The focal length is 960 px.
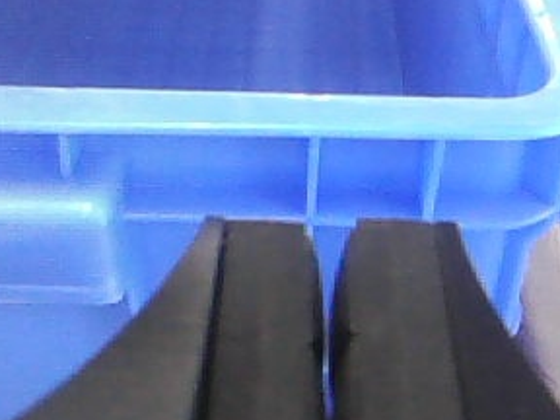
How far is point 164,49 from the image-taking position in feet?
1.687

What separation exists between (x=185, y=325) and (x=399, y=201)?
5.29 inches

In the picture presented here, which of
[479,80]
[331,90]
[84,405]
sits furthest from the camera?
[331,90]

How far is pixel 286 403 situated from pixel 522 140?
14.1 centimetres

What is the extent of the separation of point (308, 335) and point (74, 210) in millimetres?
122

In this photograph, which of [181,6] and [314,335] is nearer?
[314,335]

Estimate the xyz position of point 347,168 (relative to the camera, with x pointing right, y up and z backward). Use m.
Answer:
(0.015, 0.009, -0.216)

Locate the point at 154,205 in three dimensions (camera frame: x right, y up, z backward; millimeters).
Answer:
(-28, 1, -218)

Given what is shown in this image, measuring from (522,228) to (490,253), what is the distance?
12 millimetres

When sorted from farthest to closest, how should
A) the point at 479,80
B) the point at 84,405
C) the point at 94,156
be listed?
the point at 479,80 → the point at 94,156 → the point at 84,405

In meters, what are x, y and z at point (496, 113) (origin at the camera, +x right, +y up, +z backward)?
(0.048, 0.021, -0.210)

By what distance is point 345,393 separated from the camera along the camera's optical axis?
89 mm

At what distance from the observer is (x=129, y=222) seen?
8.72 inches

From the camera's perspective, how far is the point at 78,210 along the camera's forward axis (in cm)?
20.9

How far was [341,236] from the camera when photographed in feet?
0.752

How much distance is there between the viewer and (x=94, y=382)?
85 millimetres

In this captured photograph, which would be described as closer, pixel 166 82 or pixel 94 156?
pixel 94 156

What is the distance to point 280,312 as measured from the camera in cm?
10.1

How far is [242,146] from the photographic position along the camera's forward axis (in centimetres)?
21.3

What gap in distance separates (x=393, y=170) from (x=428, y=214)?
0.015m

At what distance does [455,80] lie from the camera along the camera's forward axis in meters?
0.352

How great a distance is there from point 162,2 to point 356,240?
1.503 ft

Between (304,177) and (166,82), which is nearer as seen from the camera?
(304,177)
